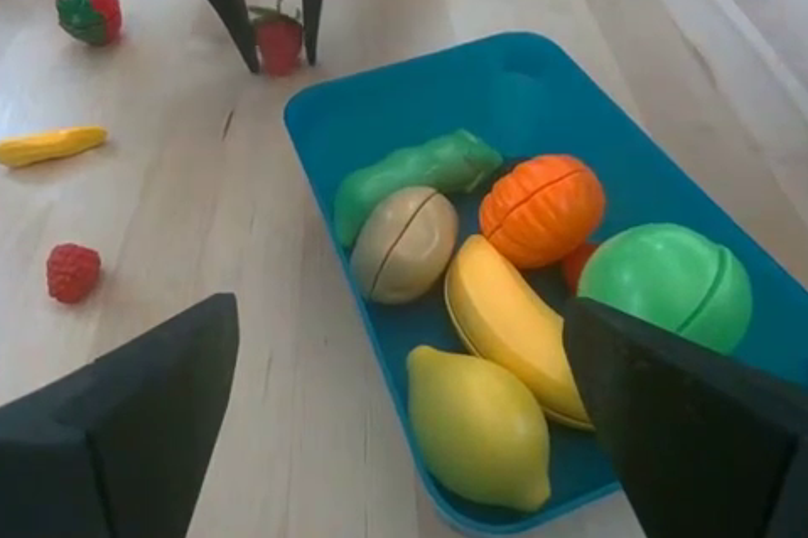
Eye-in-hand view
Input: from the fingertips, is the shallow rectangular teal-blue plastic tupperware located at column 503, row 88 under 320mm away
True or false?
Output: True.
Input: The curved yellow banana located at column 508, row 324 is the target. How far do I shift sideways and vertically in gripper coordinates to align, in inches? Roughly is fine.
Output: right: 2 and down: 2
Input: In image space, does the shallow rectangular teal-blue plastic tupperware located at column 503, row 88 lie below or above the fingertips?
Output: Above.
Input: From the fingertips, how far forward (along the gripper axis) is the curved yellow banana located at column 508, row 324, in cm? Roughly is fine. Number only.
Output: 9
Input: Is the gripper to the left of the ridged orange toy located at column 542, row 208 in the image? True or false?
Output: True.
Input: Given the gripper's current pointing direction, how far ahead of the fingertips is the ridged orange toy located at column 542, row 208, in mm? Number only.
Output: 116
